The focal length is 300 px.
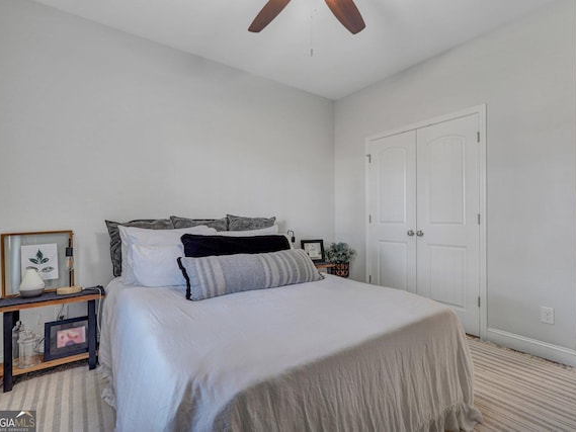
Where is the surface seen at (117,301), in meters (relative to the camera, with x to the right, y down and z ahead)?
(-1.04, 0.53, 1.88)

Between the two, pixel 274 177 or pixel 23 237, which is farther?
pixel 274 177

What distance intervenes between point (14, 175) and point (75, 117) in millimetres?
596

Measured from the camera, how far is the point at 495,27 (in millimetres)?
2512

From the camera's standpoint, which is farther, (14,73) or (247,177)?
(247,177)

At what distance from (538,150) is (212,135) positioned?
9.34 ft

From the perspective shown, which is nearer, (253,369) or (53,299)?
(253,369)

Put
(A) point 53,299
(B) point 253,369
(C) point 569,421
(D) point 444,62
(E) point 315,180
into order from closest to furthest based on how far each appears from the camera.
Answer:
1. (B) point 253,369
2. (C) point 569,421
3. (A) point 53,299
4. (D) point 444,62
5. (E) point 315,180

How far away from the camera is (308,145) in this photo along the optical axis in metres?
3.86

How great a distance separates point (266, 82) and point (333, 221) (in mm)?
1943

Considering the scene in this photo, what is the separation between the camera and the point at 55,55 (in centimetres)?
233

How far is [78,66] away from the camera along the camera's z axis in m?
2.42

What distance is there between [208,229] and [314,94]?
7.96ft

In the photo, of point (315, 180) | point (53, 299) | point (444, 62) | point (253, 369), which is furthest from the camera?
point (315, 180)

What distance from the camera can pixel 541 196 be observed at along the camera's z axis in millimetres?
2282

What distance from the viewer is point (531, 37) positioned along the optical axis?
2328mm

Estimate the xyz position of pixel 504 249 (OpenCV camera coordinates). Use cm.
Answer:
(183, 28, 248)

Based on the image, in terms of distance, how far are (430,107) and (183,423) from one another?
3232 mm

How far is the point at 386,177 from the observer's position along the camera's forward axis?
137 inches

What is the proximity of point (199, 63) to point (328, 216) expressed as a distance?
2.33 metres

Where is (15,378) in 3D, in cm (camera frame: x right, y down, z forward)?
(-177, 106, 201)

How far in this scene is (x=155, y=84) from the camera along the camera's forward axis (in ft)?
9.01

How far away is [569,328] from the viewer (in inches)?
84.6
